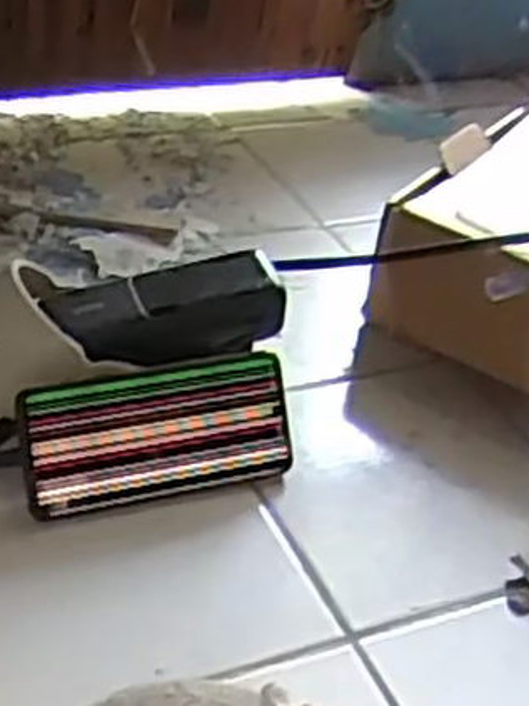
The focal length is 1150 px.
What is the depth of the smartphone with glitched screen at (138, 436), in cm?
70.0
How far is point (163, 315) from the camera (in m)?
0.720
